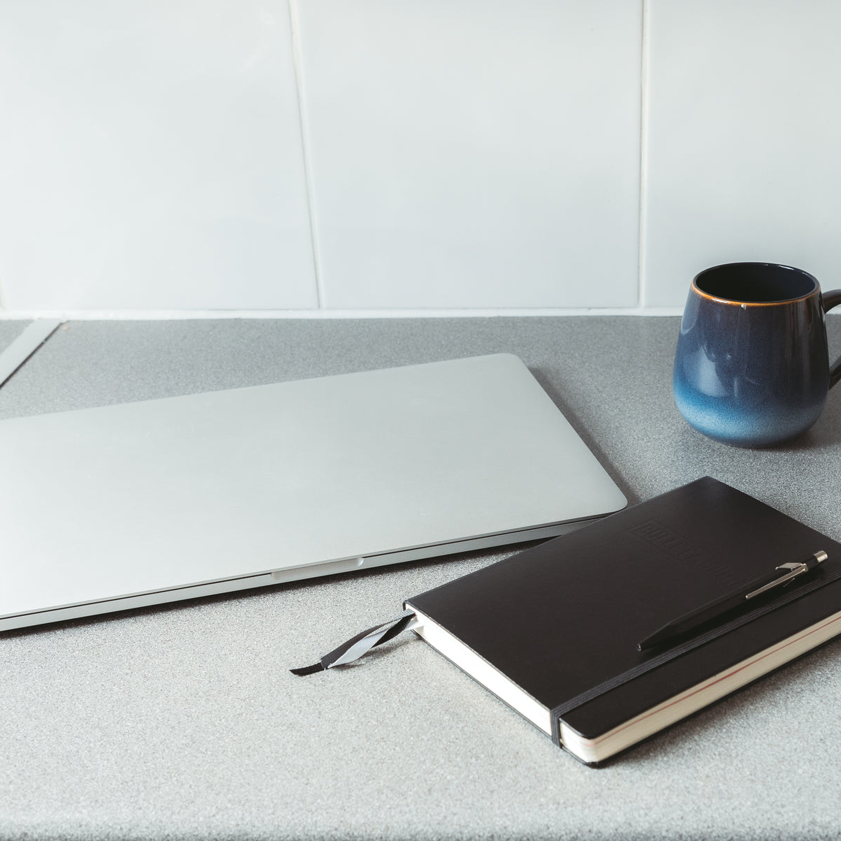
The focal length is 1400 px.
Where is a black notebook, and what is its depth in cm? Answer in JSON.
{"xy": [626, 601], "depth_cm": 64.5}
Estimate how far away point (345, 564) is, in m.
0.699
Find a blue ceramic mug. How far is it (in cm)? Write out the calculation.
Location: (758, 353)
Opposite edges: (701, 430), (814, 277)
Apparent span = sqrt((814 - 701)^2 + (430 - 277)^2) = 190 px
Real span ≈ 10.7 cm
Distance = focal length * real span / apparent span = 1400 * 10.7 / 190 = 78.8 cm
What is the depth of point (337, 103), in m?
0.984
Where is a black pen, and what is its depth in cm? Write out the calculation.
Location: (729, 603)
Opposite edges: (636, 647), (828, 554)
Apparent span = sqrt((828 - 636)^2 + (647 - 554)^2) = 213 px
Real span ≈ 9.5 cm
Distance = focal length * real span / apparent span = 1400 * 9.5 / 213 = 62.4 cm
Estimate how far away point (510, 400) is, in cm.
84.9
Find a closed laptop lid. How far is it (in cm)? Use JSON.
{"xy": [264, 483], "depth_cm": 75.3}
